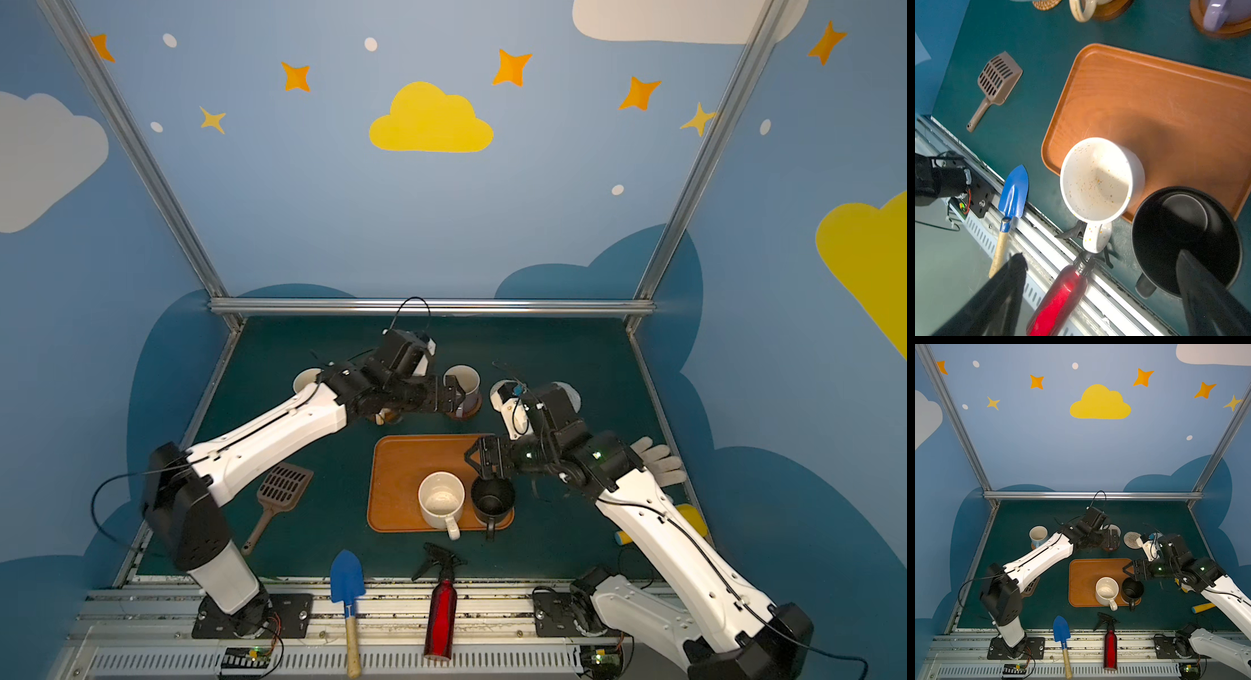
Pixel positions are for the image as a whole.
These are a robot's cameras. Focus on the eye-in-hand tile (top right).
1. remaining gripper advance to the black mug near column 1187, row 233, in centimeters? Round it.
11
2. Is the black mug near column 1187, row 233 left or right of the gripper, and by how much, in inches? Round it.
right: 5
